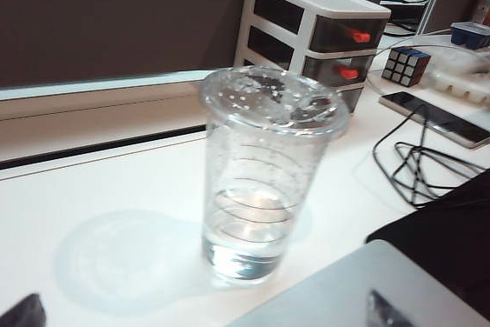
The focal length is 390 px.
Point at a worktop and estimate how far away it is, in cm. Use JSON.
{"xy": [60, 199], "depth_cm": 34.2}
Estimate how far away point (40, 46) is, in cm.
45.3
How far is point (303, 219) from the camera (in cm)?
37.5
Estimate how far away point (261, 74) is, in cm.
26.6
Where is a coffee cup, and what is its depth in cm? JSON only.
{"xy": [267, 173], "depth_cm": 23.4}
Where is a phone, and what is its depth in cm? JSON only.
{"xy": [435, 118], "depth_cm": 61.9}
